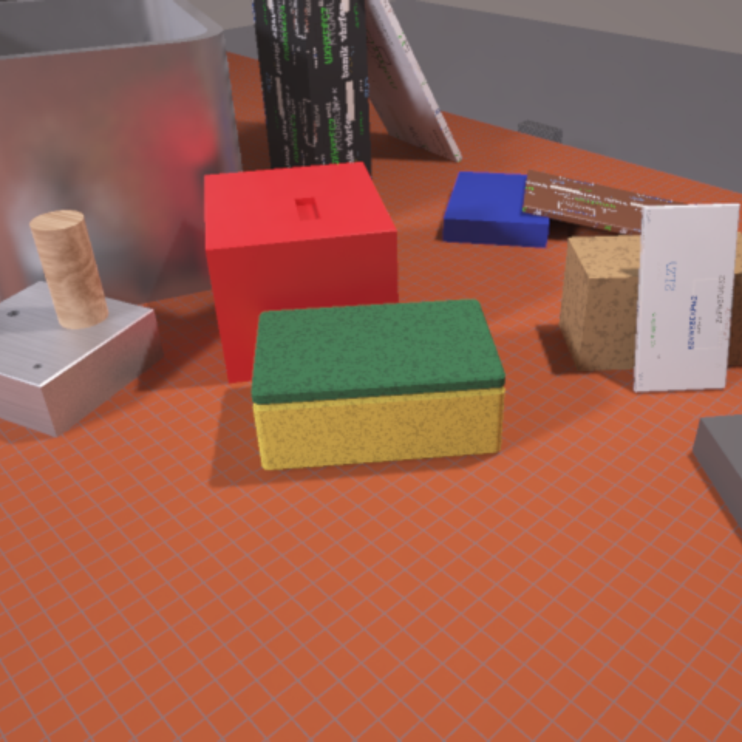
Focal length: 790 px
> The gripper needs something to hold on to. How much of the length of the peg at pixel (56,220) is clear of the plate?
Approx. 4.7 cm.
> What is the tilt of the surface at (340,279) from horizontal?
Approx. 90°.
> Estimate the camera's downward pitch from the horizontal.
Approx. 34°.
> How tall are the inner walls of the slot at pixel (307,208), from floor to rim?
Approx. 0.4 cm.
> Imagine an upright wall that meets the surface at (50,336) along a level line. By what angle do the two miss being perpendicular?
Approx. 0°.
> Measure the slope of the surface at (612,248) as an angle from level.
Approx. 0°.
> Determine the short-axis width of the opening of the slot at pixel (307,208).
Approx. 0.9 cm.
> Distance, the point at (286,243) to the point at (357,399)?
Approx. 7.9 cm.
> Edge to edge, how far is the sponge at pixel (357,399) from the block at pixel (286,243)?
Approx. 0.5 cm.
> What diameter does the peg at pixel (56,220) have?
Approx. 2.1 cm.
